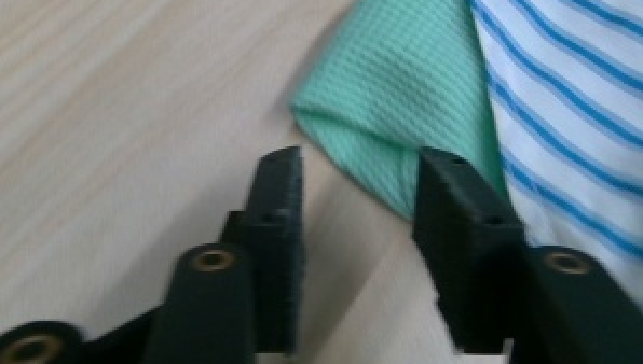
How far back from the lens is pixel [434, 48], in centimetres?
13
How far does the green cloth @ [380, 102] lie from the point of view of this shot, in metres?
0.13
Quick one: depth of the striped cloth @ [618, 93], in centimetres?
14
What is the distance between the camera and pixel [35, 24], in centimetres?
14
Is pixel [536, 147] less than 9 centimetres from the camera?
No.
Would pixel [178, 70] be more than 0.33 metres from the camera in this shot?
No.
